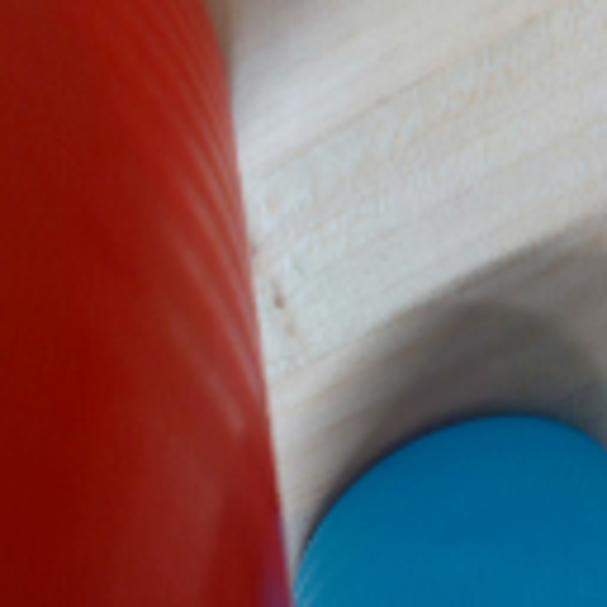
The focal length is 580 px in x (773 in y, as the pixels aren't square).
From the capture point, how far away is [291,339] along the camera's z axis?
109 millimetres

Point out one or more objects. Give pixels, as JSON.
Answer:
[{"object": "red cup", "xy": [106, 286]}]

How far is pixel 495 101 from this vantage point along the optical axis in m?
0.090

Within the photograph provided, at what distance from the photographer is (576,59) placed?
0.288 feet

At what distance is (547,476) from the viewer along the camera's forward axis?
4.49 inches

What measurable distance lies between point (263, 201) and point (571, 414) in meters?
0.077

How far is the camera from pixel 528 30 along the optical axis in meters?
0.085

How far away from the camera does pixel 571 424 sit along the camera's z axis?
0.127 metres

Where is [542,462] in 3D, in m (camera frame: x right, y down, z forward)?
(0.047, 0.024, 0.116)

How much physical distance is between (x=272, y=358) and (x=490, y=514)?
4.6 centimetres

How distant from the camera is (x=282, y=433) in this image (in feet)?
0.396

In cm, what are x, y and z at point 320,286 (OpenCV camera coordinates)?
(0.3, -0.2, 10.3)

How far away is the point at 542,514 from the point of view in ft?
0.358
